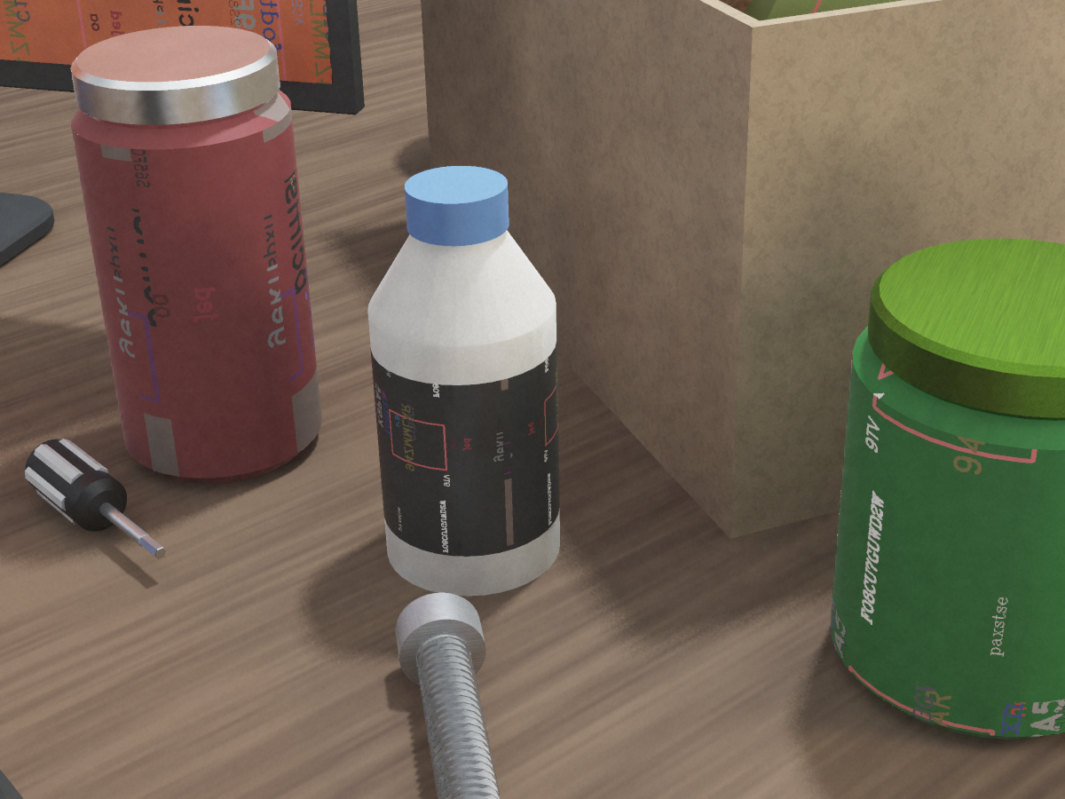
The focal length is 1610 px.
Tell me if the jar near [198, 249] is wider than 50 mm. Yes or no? Yes
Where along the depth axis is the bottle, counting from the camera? Estimated at 469 mm.
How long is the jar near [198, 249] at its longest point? My estimate is 156 mm.
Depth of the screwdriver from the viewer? It's about 529 mm away.
